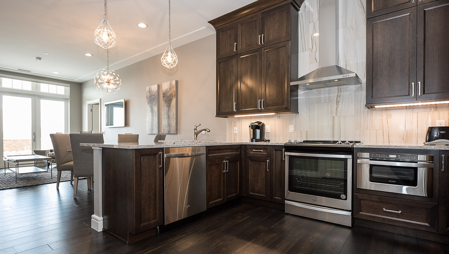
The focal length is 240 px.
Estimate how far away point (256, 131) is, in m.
3.57
